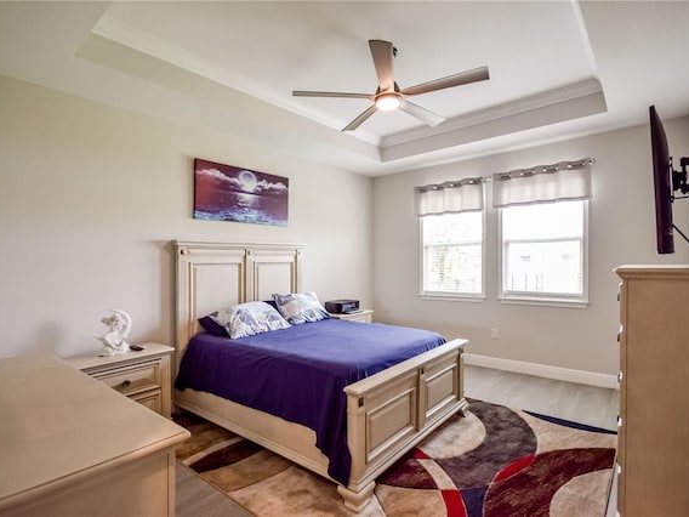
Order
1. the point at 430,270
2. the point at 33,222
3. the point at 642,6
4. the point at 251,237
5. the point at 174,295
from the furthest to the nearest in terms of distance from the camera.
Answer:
the point at 430,270 > the point at 251,237 > the point at 174,295 > the point at 33,222 > the point at 642,6

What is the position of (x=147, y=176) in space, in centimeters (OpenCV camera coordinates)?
(-162, -68, 313)

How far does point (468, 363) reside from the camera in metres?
4.52

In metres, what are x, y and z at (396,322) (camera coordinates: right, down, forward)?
(0.73, 0.89, 5.22)

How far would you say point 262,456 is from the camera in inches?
96.2

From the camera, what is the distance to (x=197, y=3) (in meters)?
2.22

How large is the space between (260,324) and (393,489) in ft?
5.44

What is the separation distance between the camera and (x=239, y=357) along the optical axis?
2.63m

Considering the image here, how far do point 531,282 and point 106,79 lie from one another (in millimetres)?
4248

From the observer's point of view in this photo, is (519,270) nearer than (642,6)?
No

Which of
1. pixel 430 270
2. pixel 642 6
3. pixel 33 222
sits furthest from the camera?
pixel 430 270

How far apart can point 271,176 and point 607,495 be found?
368cm

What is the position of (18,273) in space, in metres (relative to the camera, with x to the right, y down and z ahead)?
(-2.12, 0.10, 2.51)

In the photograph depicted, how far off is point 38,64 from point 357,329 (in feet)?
9.32

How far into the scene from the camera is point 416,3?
220 cm

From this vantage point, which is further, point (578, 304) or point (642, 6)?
point (578, 304)

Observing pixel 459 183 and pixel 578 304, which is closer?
pixel 578 304

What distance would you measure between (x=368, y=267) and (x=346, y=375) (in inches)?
133

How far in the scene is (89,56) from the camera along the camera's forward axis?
2360 mm

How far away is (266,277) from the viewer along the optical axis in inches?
153

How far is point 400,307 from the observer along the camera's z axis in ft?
17.0

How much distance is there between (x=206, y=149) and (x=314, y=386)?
2473 mm

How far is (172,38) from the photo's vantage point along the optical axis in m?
2.58
